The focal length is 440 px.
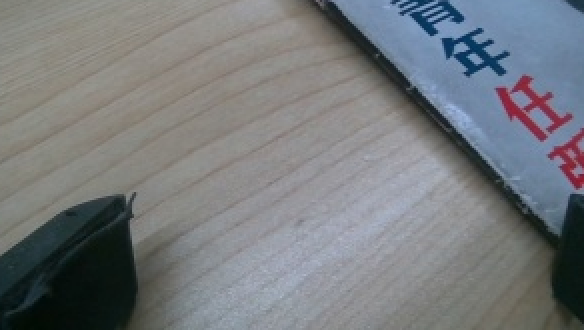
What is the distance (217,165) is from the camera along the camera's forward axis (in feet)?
0.363

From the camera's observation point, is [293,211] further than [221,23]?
No

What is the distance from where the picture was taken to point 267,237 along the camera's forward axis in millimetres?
101

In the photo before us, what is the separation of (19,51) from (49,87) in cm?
1.8

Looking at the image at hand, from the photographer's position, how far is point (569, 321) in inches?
3.62

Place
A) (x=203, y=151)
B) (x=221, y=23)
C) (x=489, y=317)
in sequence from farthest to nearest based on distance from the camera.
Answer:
(x=221, y=23) → (x=203, y=151) → (x=489, y=317)

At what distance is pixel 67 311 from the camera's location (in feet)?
0.209

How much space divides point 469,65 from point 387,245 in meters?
0.059

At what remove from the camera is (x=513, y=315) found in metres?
0.093

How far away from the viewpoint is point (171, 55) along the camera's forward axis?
12.8cm

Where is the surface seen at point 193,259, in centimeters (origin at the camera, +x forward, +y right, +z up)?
(9.9, -2.3, -2.2)

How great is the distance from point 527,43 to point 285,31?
70 mm

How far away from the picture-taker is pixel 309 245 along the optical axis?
100 millimetres

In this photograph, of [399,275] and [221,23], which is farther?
[221,23]

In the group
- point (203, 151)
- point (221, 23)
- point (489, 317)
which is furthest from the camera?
point (221, 23)

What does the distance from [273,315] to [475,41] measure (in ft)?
0.312

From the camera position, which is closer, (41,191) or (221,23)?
(41,191)

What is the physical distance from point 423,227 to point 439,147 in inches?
0.90

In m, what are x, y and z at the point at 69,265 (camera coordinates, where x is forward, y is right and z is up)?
(0.064, -0.033, -0.015)

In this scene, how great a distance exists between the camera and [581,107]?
11.5 centimetres

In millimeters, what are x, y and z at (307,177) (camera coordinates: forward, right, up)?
(109, 4, -3)

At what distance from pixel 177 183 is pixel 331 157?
0.039 meters

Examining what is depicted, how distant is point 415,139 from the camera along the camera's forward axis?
0.113 m
